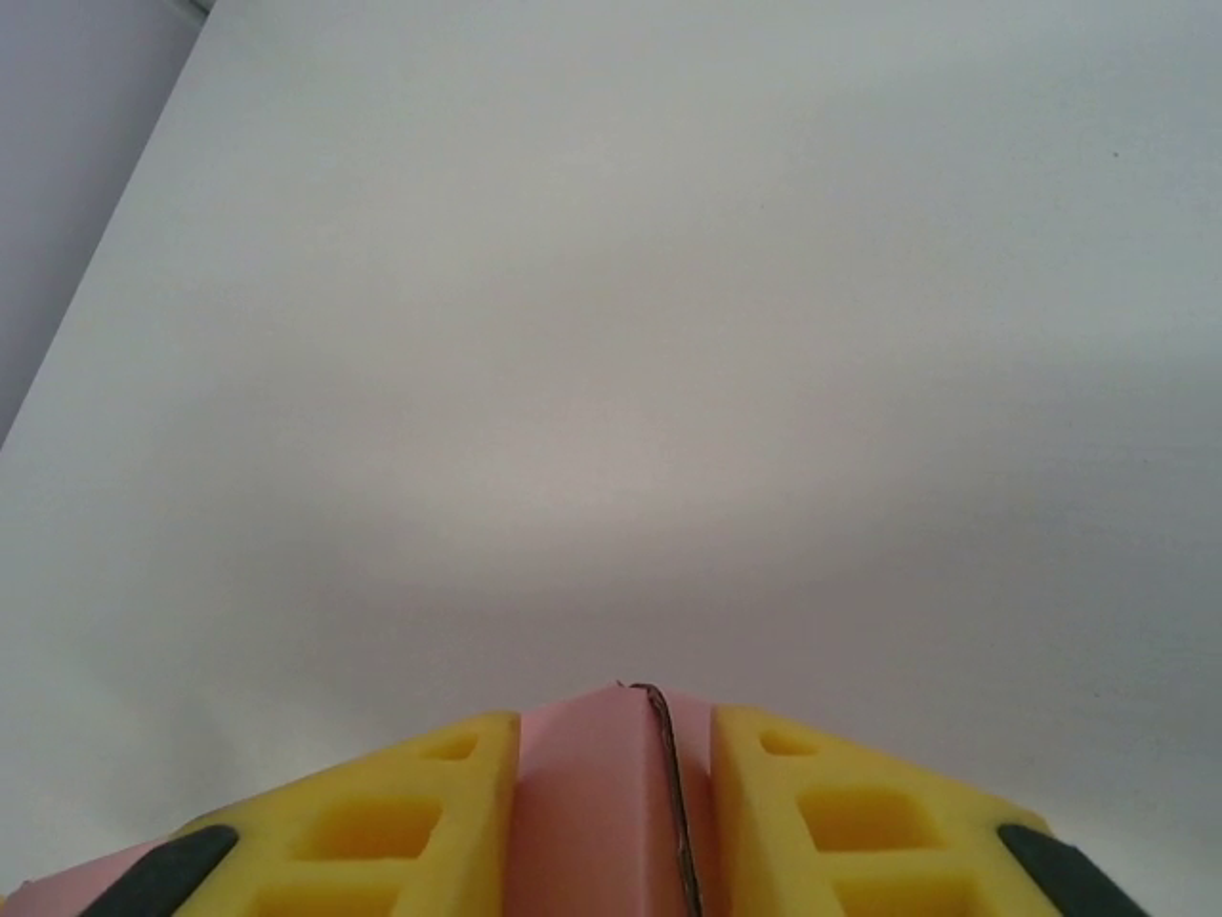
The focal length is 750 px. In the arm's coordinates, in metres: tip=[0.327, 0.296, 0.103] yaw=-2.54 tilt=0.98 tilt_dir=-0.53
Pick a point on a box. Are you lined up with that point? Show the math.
Box: pixel (594, 805)
Going straight down, the gripper lands at: (622, 741)
Gap right in the picture: about 0.000 m
Gap up in the picture: about -0.007 m
Picture right, in the arm's axes = (cos(yaw), sin(yaw)) = (cos(-2.54), sin(-2.54)) = (-0.824, -0.566)
Picture up, in the arm's axes = (-sin(yaw), cos(yaw)) = (0.566, -0.824)
Move = gap right * picture right + gap up * picture up = 0.000 * (-0.824, -0.566) + (-0.007) * (0.566, -0.824) = (-0.004, 0.006) m
Goal = tip + move = (0.327, 0.296) + (-0.004, 0.006) = (0.323, 0.302) m
Length of the move = sqrt((-0.004)^2 + 0.006^2) = 0.007 m
Lined up (within 0.02 m)? 0.007 < 0.02, so yes
